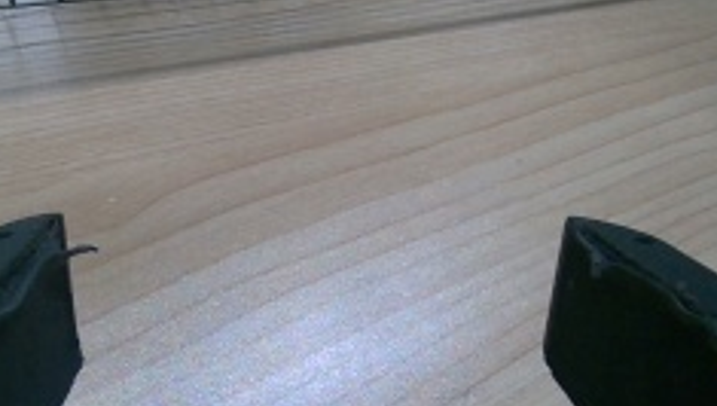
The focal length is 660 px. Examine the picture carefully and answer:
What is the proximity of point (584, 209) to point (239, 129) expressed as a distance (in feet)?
0.336

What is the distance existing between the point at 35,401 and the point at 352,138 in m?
0.124

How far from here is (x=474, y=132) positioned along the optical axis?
0.210 meters

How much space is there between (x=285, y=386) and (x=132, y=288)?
0.128 ft

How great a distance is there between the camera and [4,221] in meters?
0.137

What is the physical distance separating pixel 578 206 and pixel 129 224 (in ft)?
0.420

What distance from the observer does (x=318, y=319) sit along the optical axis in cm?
14.8

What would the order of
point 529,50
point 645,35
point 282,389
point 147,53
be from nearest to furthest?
1. point 282,389
2. point 147,53
3. point 529,50
4. point 645,35

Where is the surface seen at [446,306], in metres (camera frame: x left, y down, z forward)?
(-0.021, 0.025, 0.162)

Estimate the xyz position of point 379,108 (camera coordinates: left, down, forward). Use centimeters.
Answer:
(-0.6, -2.8, 20.3)

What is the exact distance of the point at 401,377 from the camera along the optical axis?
145mm

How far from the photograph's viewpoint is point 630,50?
0.901ft

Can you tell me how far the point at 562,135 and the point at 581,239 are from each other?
131 mm

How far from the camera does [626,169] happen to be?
222mm

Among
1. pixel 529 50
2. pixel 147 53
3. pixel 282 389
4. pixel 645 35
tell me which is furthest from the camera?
pixel 645 35

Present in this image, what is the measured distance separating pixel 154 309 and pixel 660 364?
3.75 inches

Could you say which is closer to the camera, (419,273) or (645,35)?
(419,273)

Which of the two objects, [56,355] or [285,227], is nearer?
[56,355]

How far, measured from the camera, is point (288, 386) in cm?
13.4

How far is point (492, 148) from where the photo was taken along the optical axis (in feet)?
0.682

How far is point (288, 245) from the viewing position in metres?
0.158

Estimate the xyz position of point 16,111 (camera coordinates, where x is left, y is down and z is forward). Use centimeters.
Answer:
(8.6, -2.3, 15.8)

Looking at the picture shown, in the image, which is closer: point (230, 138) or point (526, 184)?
point (230, 138)
